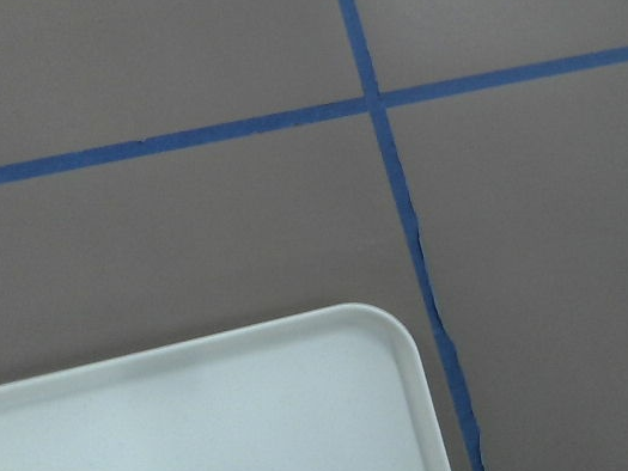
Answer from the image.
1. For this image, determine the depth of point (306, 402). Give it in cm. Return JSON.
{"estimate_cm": 28.7}
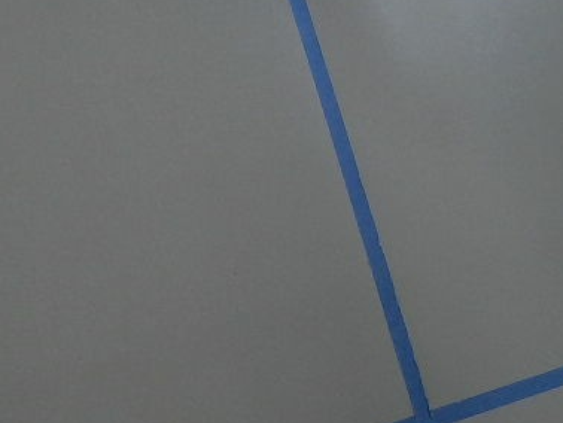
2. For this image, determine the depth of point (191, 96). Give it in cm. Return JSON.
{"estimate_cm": 40.4}
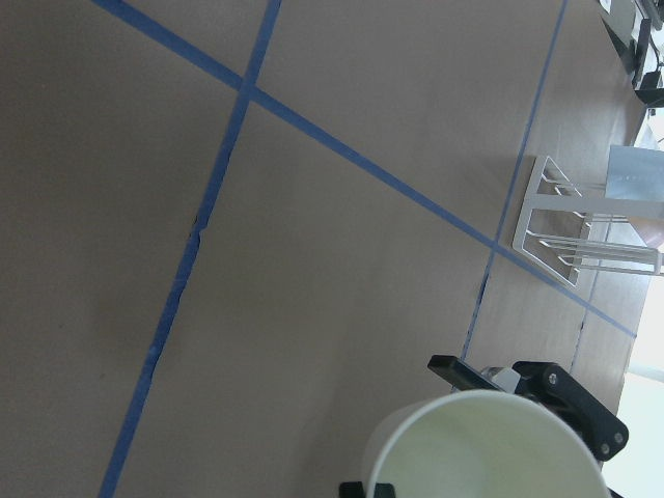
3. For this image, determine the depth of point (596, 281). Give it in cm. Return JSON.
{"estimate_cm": 89.4}
